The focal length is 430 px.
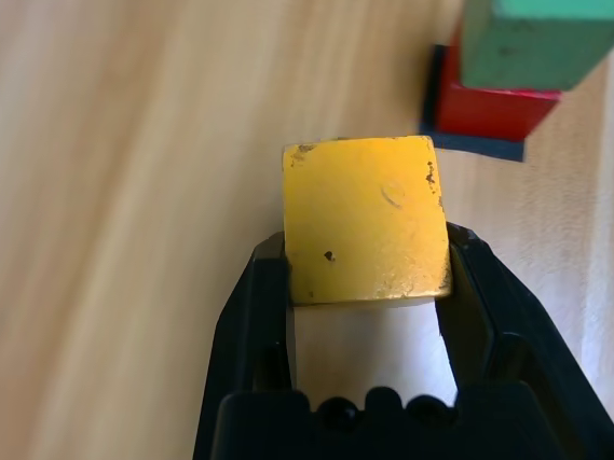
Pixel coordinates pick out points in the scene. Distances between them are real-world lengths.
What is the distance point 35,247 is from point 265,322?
16.7 centimetres

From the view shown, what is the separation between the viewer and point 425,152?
11.4 centimetres

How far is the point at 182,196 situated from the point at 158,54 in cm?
8.0

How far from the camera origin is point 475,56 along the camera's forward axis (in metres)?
0.149

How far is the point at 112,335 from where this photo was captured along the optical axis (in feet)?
0.630

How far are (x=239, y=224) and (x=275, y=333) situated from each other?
118mm

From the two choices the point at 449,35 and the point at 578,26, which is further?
the point at 449,35

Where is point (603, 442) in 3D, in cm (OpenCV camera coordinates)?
(4.4, 3.1, 6.3)

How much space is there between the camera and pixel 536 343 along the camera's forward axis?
3.11 inches

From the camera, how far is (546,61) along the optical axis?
0.482ft

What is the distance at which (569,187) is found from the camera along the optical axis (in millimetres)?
193

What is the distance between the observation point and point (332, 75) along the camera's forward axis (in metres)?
0.211

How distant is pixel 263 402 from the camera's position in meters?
0.062

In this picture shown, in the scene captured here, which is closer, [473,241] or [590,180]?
[473,241]

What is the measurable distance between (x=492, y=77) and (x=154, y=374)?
0.607ft

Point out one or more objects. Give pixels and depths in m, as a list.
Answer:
- yellow block [368, 223]: 0.108 m

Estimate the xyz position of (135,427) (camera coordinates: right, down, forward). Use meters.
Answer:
(-0.074, 0.085, 0.183)

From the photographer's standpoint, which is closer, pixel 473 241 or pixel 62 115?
pixel 473 241
